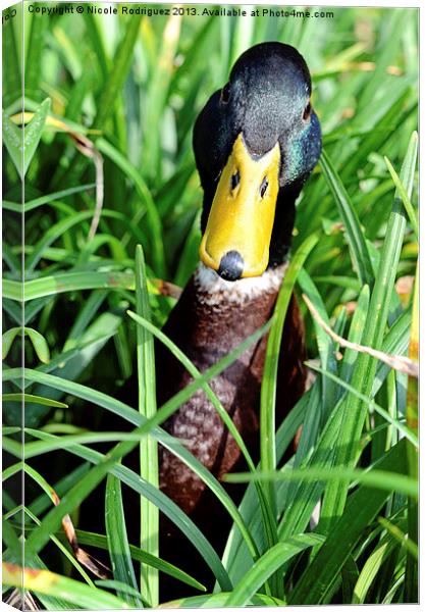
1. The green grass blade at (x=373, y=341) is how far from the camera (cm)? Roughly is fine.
approx. 52 centimeters
